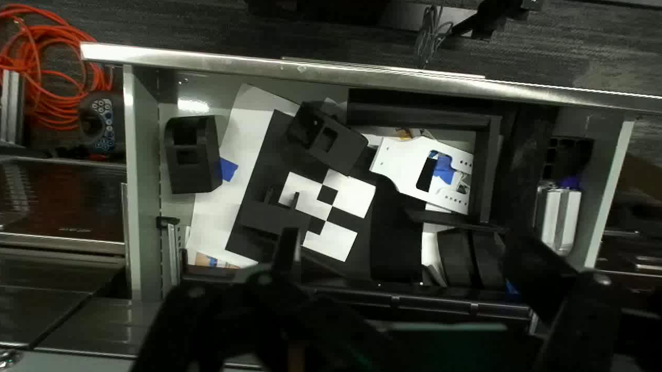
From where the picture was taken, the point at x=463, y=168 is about 45.0cm away.
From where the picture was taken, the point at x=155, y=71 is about 42.8cm away.
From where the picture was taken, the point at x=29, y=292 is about 41.4cm away.
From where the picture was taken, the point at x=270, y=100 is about 43.8cm away.
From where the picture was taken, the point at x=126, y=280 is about 45.3cm away.
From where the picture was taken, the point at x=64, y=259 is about 48.6cm away.
